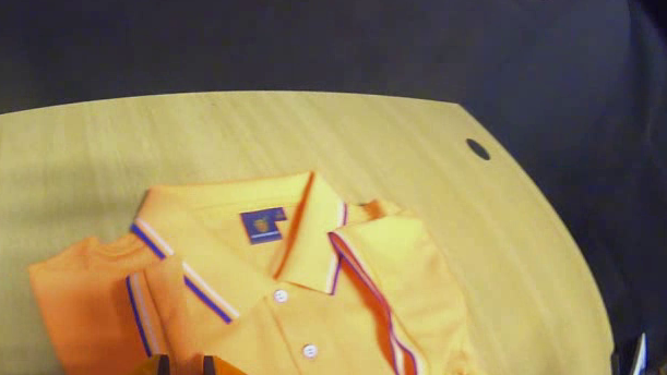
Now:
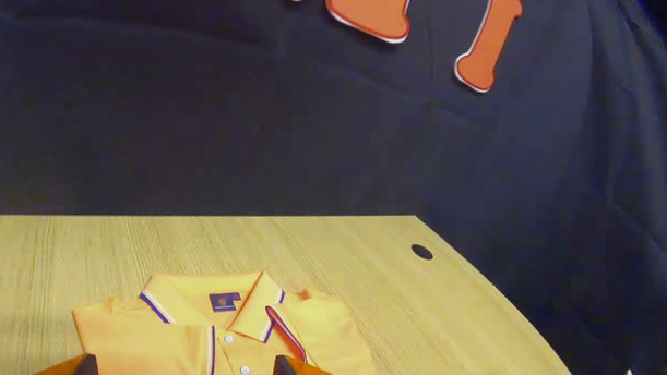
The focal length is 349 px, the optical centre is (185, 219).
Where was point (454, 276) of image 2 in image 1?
[513, 184]
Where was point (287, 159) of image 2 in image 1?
[331, 15]
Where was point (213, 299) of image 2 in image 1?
[247, 221]
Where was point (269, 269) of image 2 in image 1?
[317, 166]
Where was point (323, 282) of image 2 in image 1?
[387, 185]
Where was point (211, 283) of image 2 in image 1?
[240, 195]
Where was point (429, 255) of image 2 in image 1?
[486, 155]
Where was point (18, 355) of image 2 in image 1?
out of view
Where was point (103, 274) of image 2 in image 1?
[70, 194]
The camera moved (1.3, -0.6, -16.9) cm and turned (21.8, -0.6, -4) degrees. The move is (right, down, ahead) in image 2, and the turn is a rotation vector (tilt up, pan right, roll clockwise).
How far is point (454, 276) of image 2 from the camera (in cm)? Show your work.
Same point in image 1: (513, 184)
Lens distortion: too large to triangulate
Depth by eye ≈ 54.0 cm
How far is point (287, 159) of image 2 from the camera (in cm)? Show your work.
Same point in image 1: (331, 15)
Lens distortion: too large to triangulate
Depth by eye ≈ 53.8 cm
